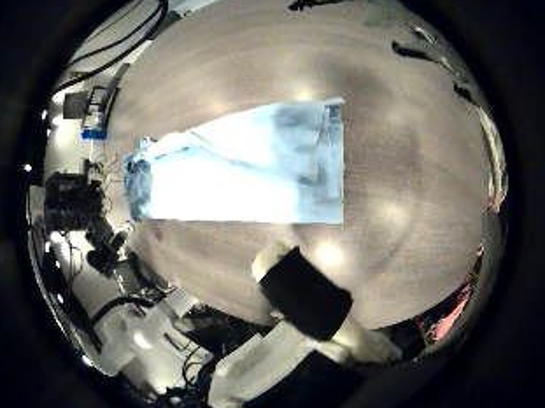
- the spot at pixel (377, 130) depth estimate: 13 centimeters
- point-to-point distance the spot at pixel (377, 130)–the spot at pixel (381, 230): 13 centimeters
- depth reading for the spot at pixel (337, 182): 15 centimeters
